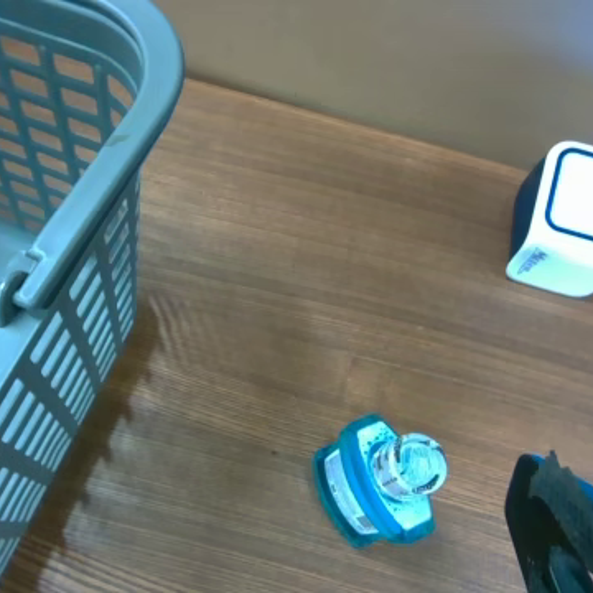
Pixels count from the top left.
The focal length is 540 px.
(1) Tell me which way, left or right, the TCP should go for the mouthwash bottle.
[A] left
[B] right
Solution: B
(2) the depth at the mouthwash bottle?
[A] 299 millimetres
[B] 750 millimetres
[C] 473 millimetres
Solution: A
